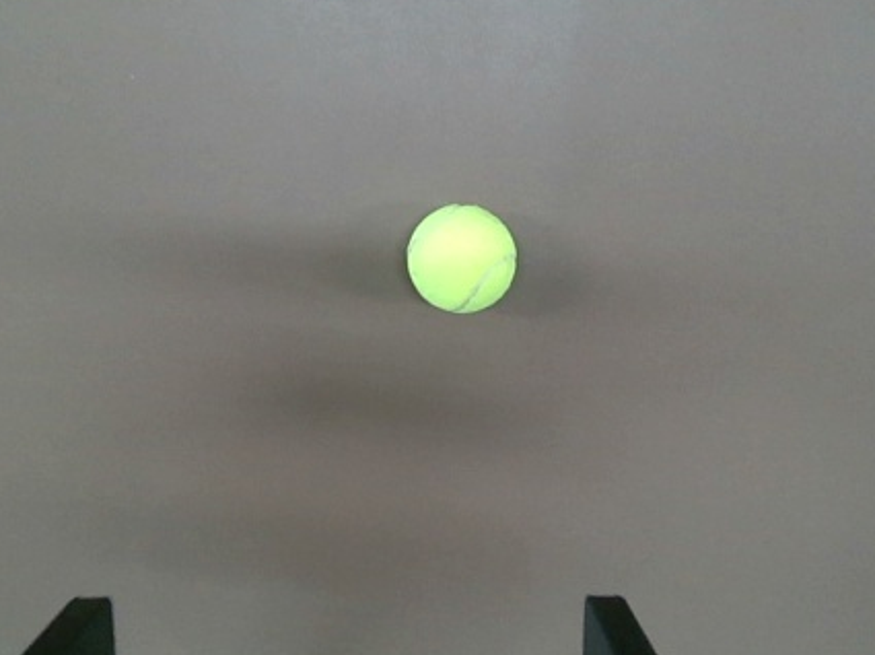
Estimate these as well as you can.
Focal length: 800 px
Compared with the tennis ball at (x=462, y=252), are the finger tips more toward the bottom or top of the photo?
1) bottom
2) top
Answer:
1
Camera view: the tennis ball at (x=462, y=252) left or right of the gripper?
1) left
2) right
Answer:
2
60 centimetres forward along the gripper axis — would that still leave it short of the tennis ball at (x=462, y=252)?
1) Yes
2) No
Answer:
2
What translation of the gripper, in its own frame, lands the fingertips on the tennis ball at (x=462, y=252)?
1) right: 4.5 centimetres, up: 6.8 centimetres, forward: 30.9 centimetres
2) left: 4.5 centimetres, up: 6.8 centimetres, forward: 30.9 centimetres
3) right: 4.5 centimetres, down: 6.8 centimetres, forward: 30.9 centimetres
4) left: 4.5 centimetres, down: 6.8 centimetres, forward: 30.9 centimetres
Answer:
1
